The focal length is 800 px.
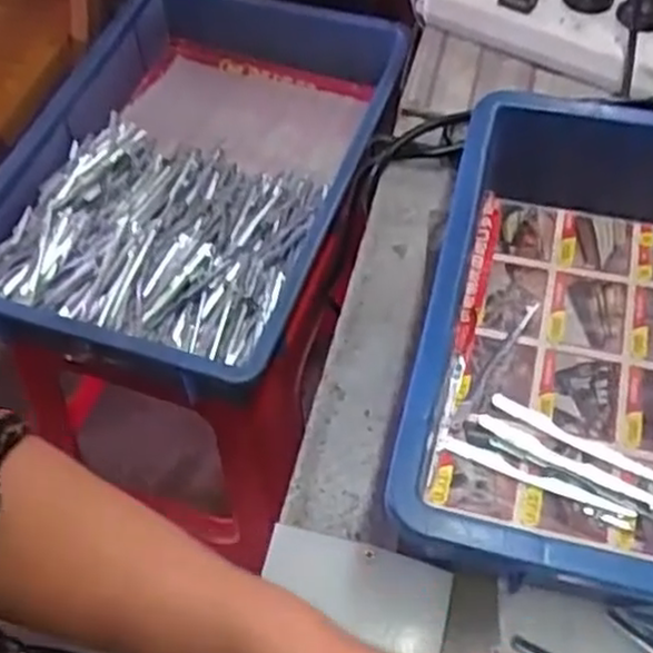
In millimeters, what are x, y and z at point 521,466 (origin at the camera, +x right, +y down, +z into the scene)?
(107, 77, 439)

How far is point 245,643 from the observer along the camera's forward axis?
285mm

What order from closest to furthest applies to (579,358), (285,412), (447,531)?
(447,531) < (579,358) < (285,412)

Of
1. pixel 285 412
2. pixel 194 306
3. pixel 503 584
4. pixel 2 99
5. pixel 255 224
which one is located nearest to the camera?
pixel 503 584

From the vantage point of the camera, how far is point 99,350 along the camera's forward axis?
0.64m

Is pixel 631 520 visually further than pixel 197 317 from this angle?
No

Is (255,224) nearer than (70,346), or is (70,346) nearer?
(70,346)

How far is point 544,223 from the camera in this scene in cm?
55.1

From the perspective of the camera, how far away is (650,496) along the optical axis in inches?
16.65

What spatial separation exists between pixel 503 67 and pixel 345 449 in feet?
1.17

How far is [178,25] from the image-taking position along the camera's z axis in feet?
3.05

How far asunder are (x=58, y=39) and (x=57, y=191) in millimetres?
636

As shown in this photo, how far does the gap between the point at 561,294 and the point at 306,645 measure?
12.38 inches

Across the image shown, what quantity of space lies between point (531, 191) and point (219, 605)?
369mm

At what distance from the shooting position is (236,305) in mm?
664

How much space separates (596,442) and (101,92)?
2.183 ft

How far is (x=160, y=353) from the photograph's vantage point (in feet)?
1.97

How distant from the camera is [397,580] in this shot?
41.1 centimetres

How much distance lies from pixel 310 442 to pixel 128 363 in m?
0.25

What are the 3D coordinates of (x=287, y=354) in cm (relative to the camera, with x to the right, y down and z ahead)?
(-3.9, 2.9, 80.1)

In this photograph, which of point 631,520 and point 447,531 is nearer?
point 447,531

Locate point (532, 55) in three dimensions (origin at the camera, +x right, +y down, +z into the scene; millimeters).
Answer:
(159, -210, 649)

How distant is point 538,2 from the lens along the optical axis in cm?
64.5
